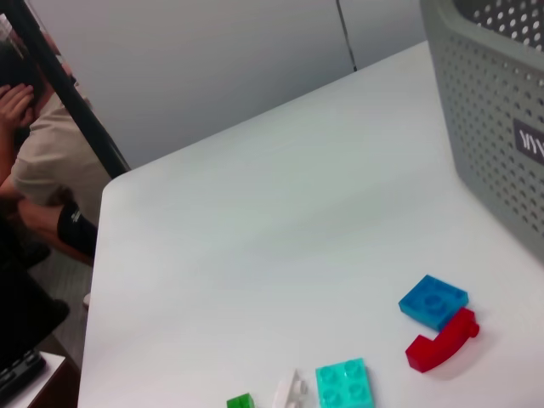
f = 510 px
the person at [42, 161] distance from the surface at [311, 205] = 102.9 cm.
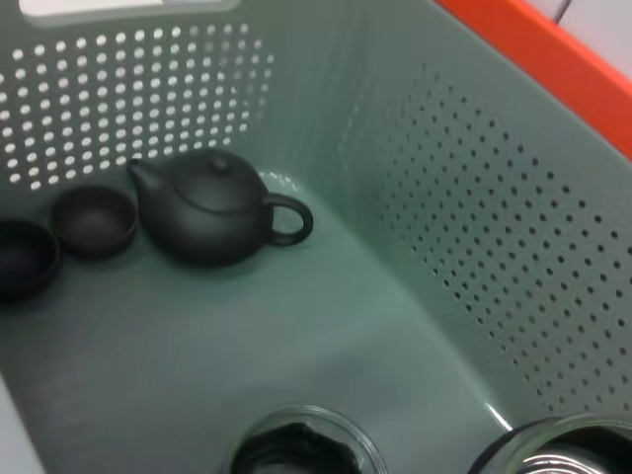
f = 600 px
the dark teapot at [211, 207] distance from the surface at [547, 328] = 19.9 cm.
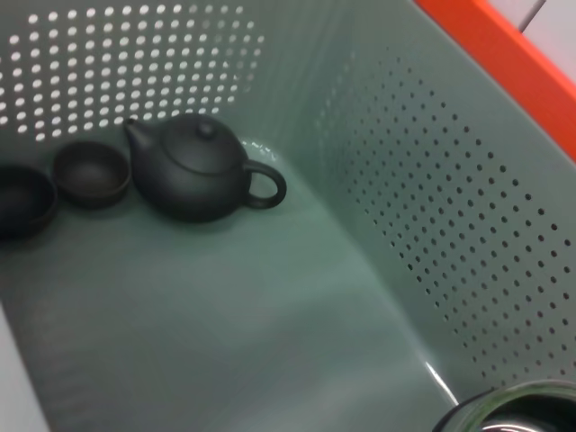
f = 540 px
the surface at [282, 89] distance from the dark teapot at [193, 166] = 10.2 cm.
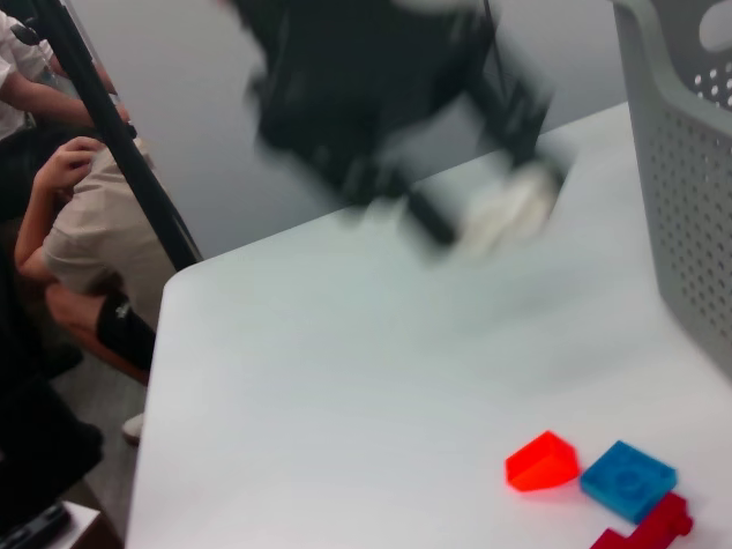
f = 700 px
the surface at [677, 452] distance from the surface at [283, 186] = 54.4 cm.
